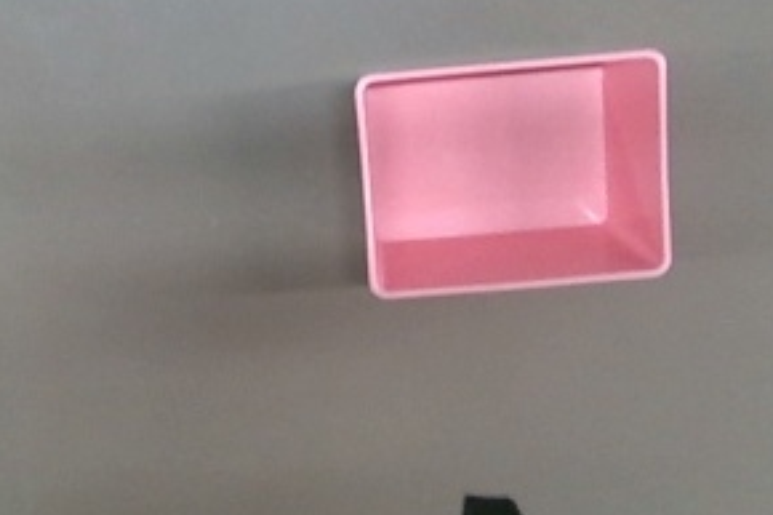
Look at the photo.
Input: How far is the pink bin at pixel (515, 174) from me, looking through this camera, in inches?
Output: 21.9 in
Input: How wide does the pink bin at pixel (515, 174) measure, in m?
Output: 0.152 m
